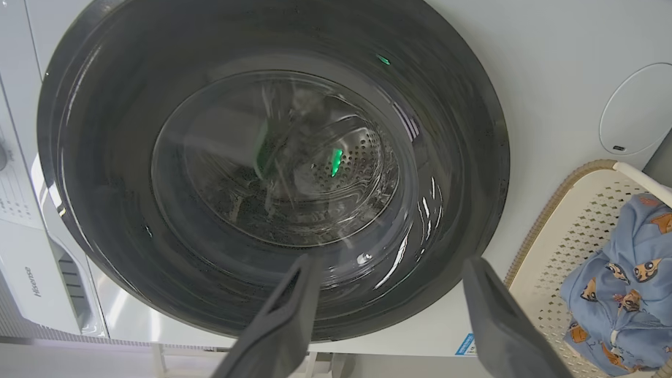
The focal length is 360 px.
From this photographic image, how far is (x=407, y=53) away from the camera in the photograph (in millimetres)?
297

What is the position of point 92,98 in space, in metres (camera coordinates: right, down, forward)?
(-0.206, -0.077, 0.334)

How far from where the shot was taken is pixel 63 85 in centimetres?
32.3

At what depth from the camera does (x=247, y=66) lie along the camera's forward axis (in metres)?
0.347

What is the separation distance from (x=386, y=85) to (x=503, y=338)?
0.287 metres

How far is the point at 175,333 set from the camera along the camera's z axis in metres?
0.526

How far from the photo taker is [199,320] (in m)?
0.479

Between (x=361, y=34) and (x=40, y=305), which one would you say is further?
(x=40, y=305)

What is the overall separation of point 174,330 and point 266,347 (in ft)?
1.714

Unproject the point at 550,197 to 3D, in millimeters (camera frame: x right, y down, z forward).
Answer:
(265, 10, 419)

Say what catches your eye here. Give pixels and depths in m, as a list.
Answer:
- door [272,141]: 0.426 m

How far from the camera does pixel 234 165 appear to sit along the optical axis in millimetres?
437

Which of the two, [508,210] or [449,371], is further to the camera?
[449,371]

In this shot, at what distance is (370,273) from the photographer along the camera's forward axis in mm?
463

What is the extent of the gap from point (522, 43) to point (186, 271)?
17.62 inches

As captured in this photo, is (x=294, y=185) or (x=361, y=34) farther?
(x=294, y=185)

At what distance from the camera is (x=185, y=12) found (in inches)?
11.79

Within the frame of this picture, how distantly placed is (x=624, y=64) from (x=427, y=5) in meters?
0.228
